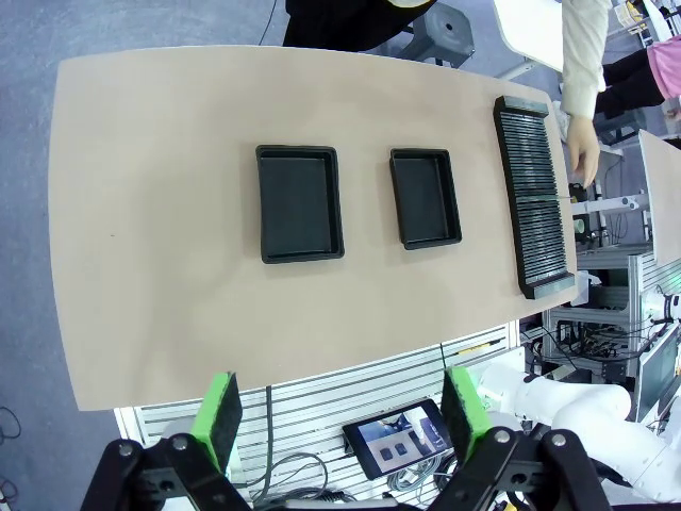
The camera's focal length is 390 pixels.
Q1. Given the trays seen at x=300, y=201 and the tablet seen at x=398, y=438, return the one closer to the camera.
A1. The trays, I think.

